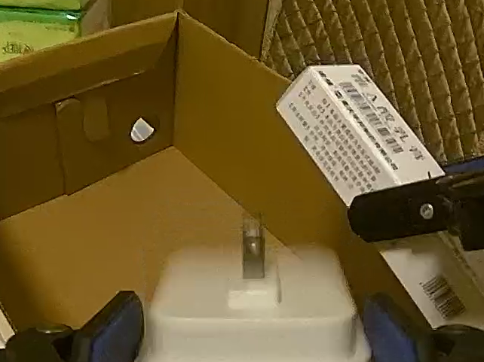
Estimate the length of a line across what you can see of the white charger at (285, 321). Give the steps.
Physical span ≈ 5.3 cm
Endpoints: (147, 321), (360, 321)
Apparent span = 360 − 147 = 213 px
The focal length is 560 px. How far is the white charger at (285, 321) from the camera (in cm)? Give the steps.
Distance from the camera = focal length × physical span ÷ apparent span = 560 × 5.3 ÷ 213 = 13.9 cm
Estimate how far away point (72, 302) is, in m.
0.351
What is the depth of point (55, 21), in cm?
48.6
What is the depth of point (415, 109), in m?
0.757
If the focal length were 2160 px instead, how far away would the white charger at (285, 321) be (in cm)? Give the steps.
Distance from the camera = focal length × physical span ÷ apparent span = 2160 × 5.3 ÷ 213 = 53.7 cm
